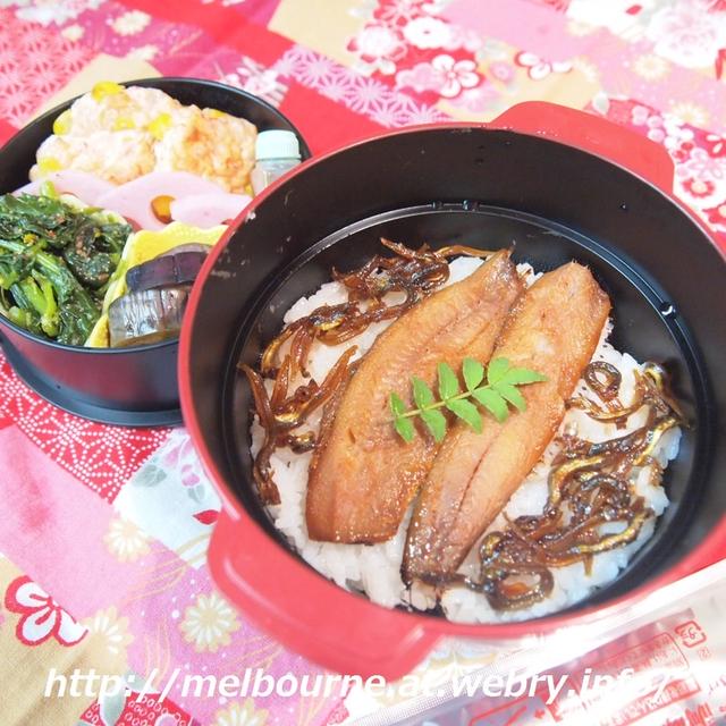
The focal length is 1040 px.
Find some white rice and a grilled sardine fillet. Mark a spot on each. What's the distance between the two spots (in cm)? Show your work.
White rice: pixel (526, 499), depth ≈ 26.5 cm
Grilled sardine fillet: pixel (515, 441), depth ≈ 25.9 cm
Difference in the image plane ≈ 1.6 cm
Depth difference = 26.5 - 25.9 = 0.6 cm
Straight-line distance = √(difference in the image plane² + depth difference²) = √(1.6² + 0.6²) = 1.7 cm
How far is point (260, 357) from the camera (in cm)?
28.2
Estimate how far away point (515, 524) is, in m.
0.258
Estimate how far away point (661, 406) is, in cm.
27.1
